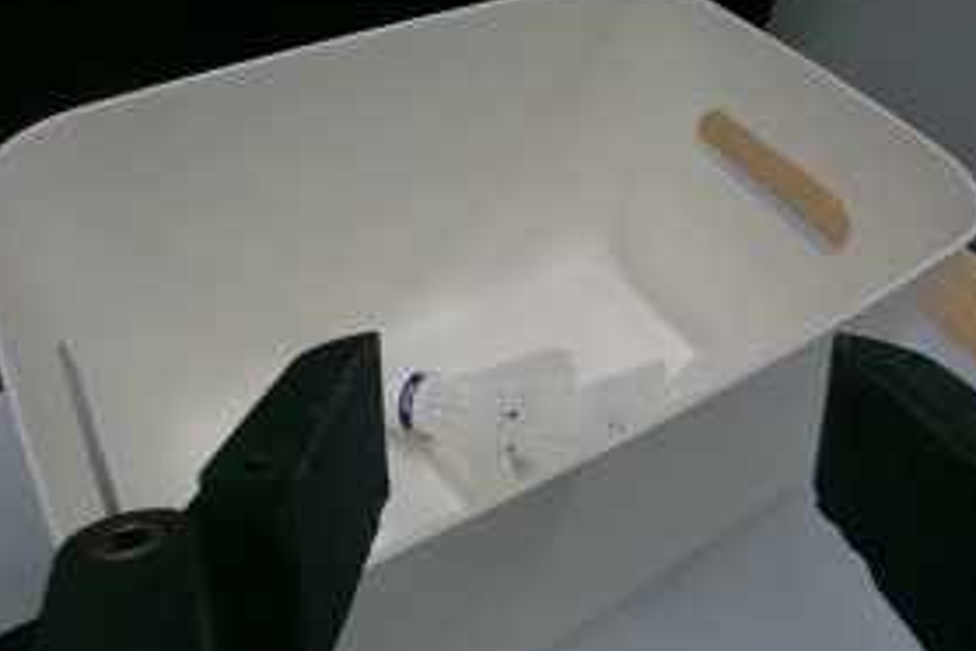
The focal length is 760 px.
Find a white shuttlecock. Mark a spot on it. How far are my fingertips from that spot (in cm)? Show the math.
Where the fingertips would meet: pixel (597, 383), depth: about 11.2 cm
White shuttlecock: pixel (571, 418), depth: about 30.8 cm
Forward = object depth - fingertip depth = 30.8 - 11.2 = 19.6 cm
Right of the fingertips: about 0.5 cm
Down from the fingertips: about 2.6 cm
Straight-line distance = sqrt(forward^2 + right^2 + down^2) = sqrt(19.6^2 + 0.5^2 + 2.6^2) = 19.8 cm
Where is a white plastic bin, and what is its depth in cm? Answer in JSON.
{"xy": [442, 183], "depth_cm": 32.7}
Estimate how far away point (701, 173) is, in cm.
33.3
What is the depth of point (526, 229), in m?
0.370
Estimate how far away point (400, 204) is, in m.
0.321
